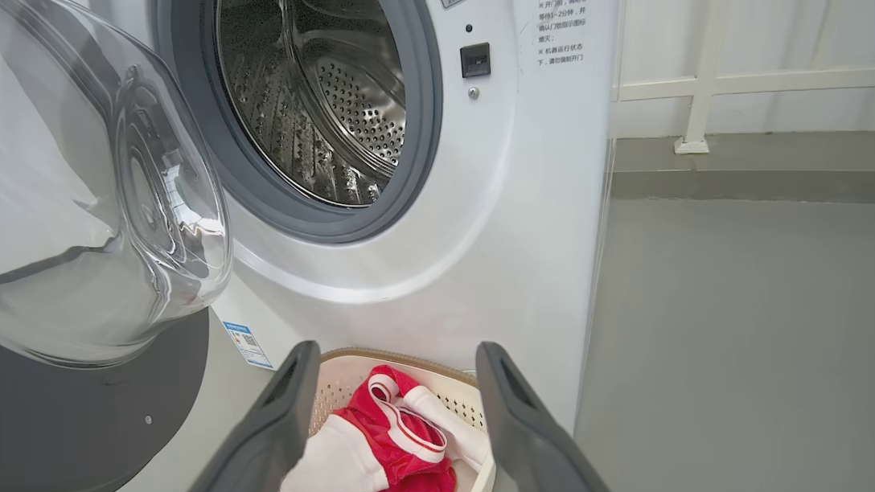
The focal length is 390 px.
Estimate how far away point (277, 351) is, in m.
0.693
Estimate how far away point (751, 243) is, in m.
0.757
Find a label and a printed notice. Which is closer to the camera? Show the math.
Label: at (240, 332), depth ≈ 71.4 cm
Printed notice: at (558, 43), depth ≈ 25.8 cm
Comparison: 25.8 < 71.4
Closer: printed notice
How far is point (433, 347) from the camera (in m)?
0.502
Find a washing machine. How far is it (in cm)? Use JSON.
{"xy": [462, 166], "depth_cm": 35.9}
